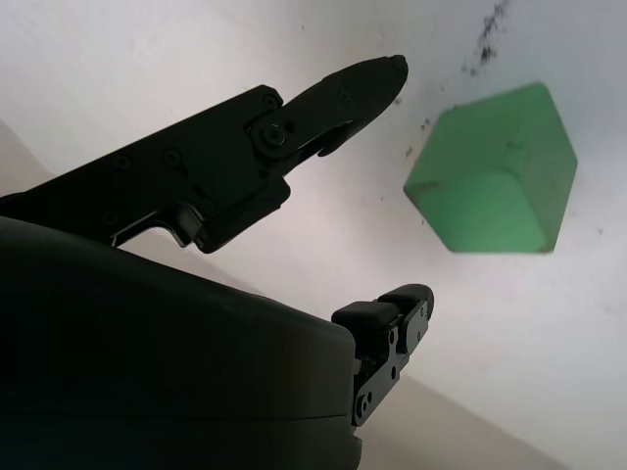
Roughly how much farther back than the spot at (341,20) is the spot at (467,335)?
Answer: roughly 21.9 centimetres
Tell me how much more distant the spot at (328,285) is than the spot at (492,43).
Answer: roughly 32.7 centimetres
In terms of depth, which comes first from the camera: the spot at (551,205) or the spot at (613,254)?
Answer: the spot at (551,205)
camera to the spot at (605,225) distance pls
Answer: roughly 18.9 centimetres
